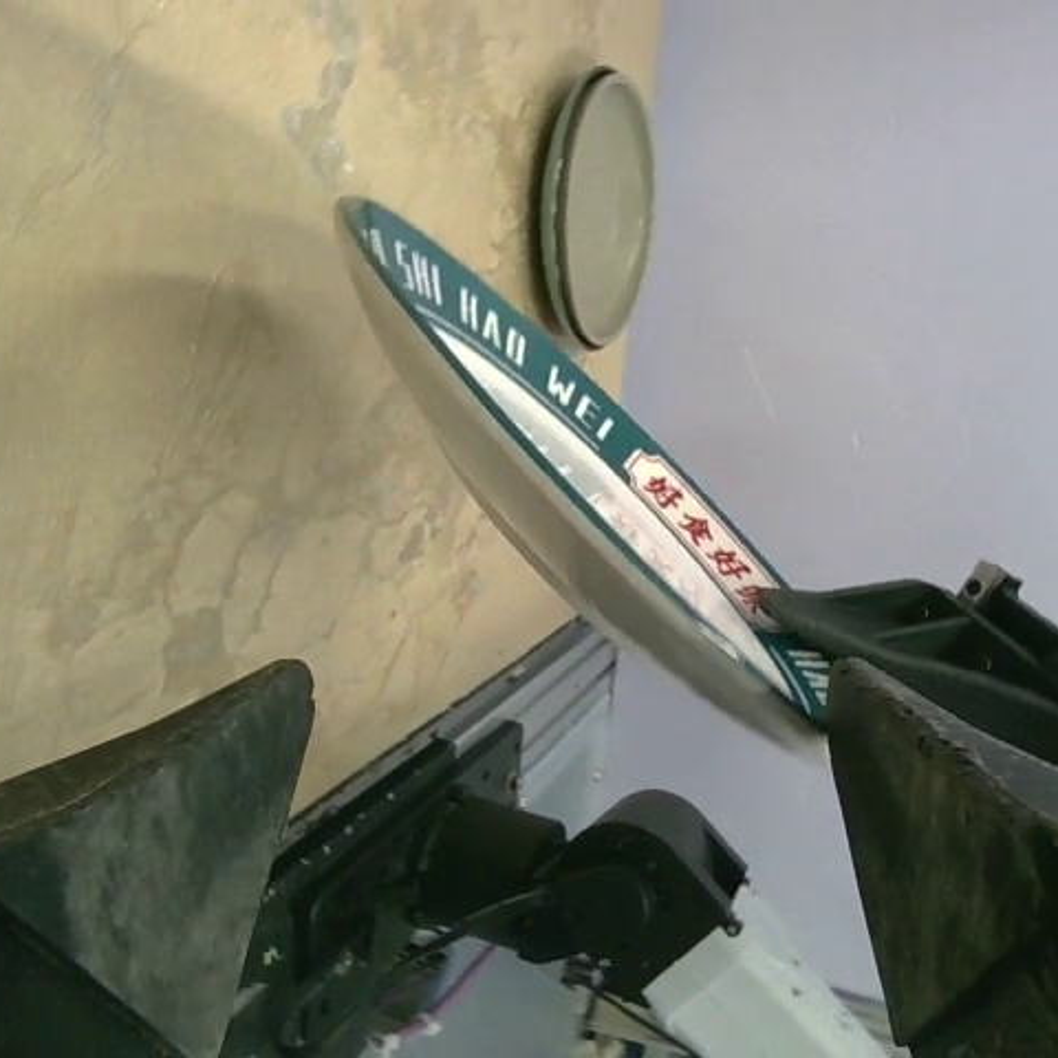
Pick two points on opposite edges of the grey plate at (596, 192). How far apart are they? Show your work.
Real span ≈ 14.3 cm
Opposite edges: (597, 69), (597, 347)
Span in pixels = 347 - 69 = 278 px
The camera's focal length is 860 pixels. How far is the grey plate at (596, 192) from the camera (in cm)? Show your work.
Distance from the camera = focal length * real span / span in pixels = 860 * 14.3 / 278 = 44.2 cm
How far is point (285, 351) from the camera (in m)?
0.28
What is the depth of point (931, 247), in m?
0.58
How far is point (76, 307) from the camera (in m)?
0.21
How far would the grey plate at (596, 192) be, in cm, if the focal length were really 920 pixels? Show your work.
Distance from the camera = focal length * real span / span in pixels = 920 * 14.3 / 278 = 47.3 cm
